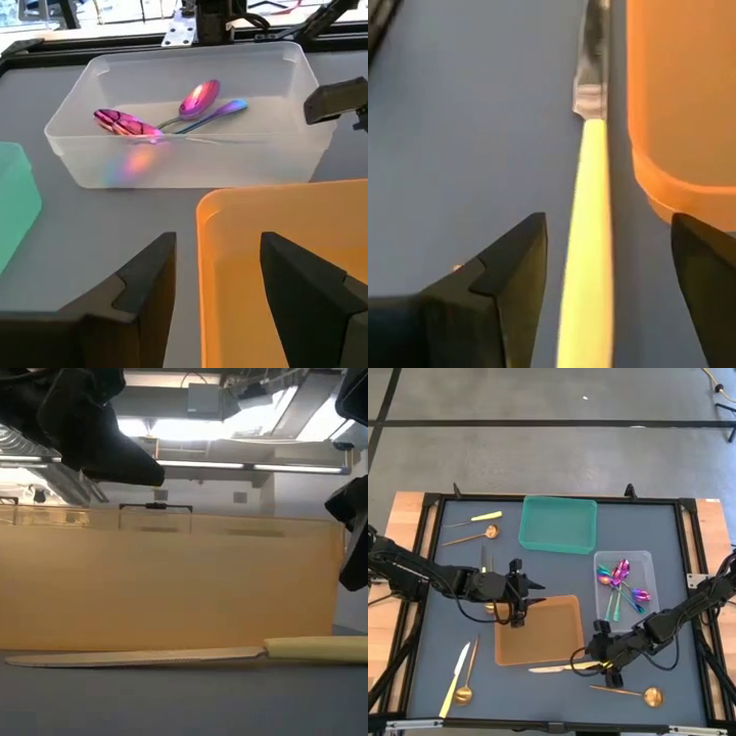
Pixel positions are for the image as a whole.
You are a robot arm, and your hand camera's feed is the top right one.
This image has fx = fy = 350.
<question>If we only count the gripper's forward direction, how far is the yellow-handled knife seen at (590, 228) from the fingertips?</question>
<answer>2.5 cm.</answer>
